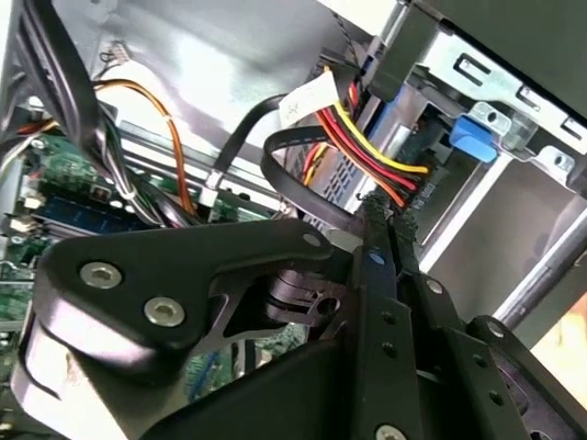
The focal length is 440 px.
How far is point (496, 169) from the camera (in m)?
0.167
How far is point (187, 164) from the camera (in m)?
0.294
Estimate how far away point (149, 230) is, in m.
0.085
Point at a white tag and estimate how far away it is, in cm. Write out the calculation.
Location: (318, 93)
Edges: (280, 112), (335, 85)
Size in pixels = √((335 - 280)² + (112 - 85)²) = 61 px
Physical size ≈ 2.4 cm
Distance from the camera = focal length × physical size / size in pixels = 440 × 2.4 / 61 = 17.3 cm
